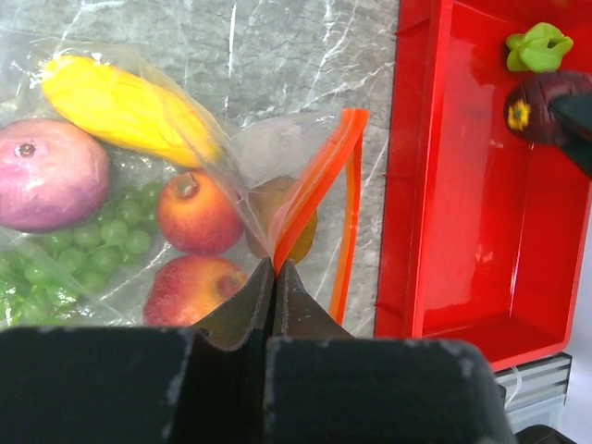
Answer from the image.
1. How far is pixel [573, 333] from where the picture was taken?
63.8cm.
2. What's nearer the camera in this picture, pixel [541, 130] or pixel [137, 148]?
Pixel [137, 148].
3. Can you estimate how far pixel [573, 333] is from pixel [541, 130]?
52.6cm.
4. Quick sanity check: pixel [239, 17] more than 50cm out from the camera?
No.
